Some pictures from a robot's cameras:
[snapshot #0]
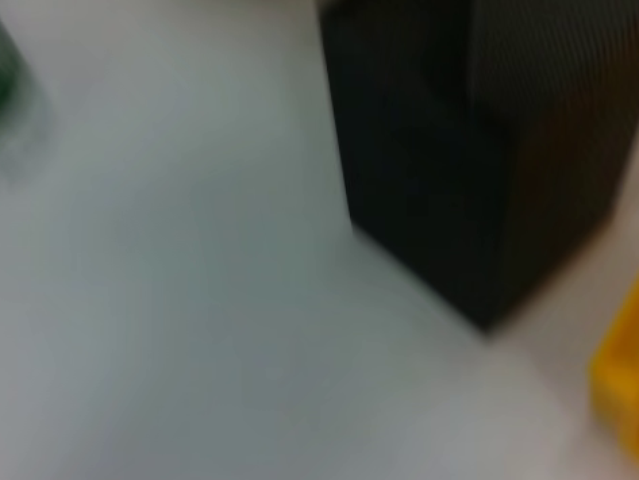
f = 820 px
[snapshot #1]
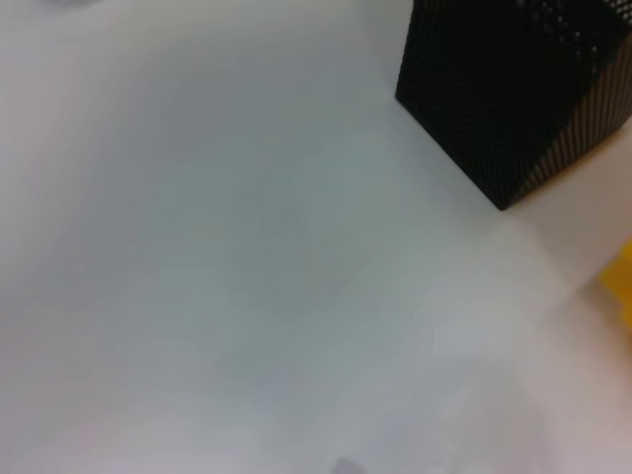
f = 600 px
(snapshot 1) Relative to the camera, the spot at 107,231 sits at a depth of 24 cm.
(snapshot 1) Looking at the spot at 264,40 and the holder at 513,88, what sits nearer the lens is the holder at 513,88.
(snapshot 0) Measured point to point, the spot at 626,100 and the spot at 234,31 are 20 cm apart.
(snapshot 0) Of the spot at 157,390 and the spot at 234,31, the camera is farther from the spot at 234,31.
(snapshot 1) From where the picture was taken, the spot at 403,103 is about 26 cm away.
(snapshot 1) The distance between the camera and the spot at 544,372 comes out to 22 cm.
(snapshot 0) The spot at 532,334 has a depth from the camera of 30 cm.
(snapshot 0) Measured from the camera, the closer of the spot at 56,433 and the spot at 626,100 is the spot at 626,100.
